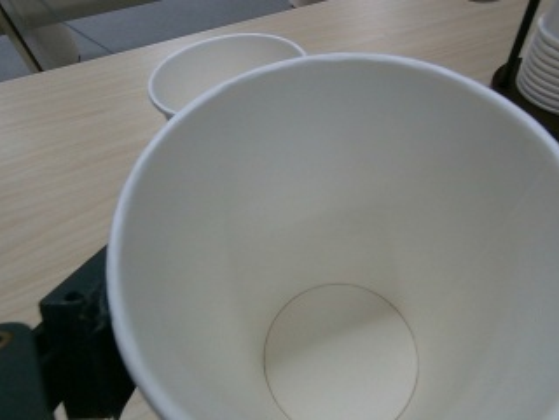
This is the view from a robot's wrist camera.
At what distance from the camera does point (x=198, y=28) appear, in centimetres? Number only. 191.7
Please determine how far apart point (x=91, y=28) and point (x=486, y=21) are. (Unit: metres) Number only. 2.191
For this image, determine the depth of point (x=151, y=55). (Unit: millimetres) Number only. 400
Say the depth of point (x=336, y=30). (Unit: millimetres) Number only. 393
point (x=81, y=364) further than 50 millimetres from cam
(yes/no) Yes.
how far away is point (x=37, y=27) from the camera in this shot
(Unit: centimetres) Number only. 136.3
